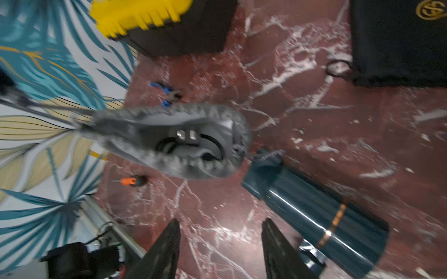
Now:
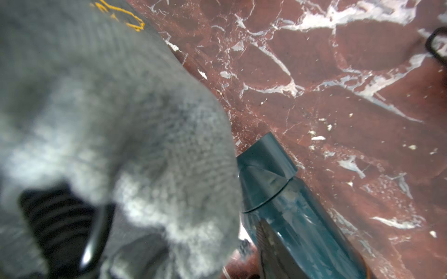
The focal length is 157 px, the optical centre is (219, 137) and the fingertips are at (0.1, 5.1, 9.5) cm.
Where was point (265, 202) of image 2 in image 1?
[269, 182]
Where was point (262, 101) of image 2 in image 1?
[258, 134]
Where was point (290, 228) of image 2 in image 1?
[278, 187]
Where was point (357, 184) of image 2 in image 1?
[336, 157]
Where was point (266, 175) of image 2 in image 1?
[268, 169]
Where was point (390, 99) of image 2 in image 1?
[326, 102]
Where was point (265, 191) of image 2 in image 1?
[268, 177]
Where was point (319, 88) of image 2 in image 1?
[285, 114]
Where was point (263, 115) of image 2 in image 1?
[261, 141]
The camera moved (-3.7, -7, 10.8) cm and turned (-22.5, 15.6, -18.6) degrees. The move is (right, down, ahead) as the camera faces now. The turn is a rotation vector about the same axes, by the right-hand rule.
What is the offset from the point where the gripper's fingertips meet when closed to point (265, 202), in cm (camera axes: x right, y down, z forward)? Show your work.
Match in image 1: (269, 182)
Lens distortion: small
Without the rotation = (269, 182) rotated by (22.5, -15.6, 18.6) degrees = (218, 125)
Disparity in y = 125 − 202 = -77 px
Pixels from centre = 125 − 137 = -12 px
Depth = (focal length × move down − pixels from centre × move ahead) ÷ disparity = (157 × (-7) − (-12) × 10.8) ÷ (-77) = (-1099 − (-129.6)) ÷ (-77) = -969.4 ÷ (-77) = 12.6 cm
Right of the camera ≈ 3.7 cm
Down from the camera ≈ 4.9 cm
Offset = (right, down, depth) − fingertips = (3.7, 4.9, 12.6) − (0.1, 5.1, 9.5) = (3.6, -0.2, 3.1) cm
If I closed now, would that point be between the fingertips? no
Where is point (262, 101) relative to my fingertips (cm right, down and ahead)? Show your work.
Match in image 1: (258, 134)
Lens distortion: small
Without the rotation = (258, 134) rotated by (22.5, -15.6, 18.6) degrees = (225, 77)
Disparity in x = 225 − 262 = -37 px
Pixels from centre = 225 − 219 = 6 px
Depth = (focal length × move right − pixels from centre × move ahead) ÷ disparity = (157 × (-3.7) − 6 × 10.8) ÷ (-37) = (-580.9 − 64.8) ÷ (-37) = -645.7 ÷ (-37) = 17.5 cm
Right of the camera ≈ 4.8 cm
Down from the camera ≈ -3.7 cm
Offset = (right, down, depth) − fingertips = (4.8, -3.7, 17.5) − (0.1, 5.1, 9.5) = (4.7, -8.8, 8.0) cm
If I closed now, would that point be between the fingertips? no
